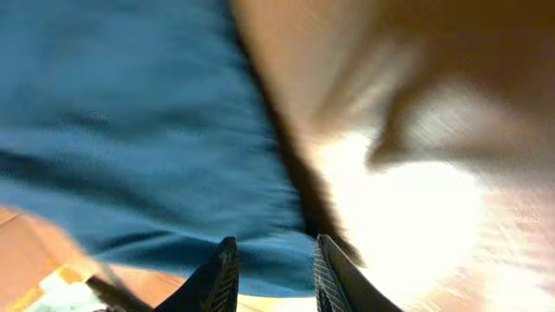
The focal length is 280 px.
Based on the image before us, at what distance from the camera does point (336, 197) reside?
0.113m

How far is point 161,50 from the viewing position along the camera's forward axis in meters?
0.116

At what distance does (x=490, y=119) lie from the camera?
0.071 metres

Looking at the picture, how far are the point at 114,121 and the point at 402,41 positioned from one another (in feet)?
0.493

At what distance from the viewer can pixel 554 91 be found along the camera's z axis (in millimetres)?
62

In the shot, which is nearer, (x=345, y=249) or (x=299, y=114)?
(x=299, y=114)

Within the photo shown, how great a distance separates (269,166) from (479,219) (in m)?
0.076

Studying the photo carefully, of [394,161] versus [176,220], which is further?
[176,220]

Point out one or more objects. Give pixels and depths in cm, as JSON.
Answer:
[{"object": "cloth", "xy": [130, 113], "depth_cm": 14.8}]

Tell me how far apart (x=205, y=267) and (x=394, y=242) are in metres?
0.075

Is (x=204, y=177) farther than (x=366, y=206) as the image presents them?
Yes

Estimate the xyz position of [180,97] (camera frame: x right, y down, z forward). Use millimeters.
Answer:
(-42, -26, 125)

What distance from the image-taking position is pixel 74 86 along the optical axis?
0.160 meters

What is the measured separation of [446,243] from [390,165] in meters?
0.035

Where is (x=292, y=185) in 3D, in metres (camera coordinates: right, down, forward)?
(0.008, 0.013, 0.122)

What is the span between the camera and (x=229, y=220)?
0.152 metres

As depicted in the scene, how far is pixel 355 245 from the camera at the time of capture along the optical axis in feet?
0.401

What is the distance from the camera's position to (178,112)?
131 millimetres
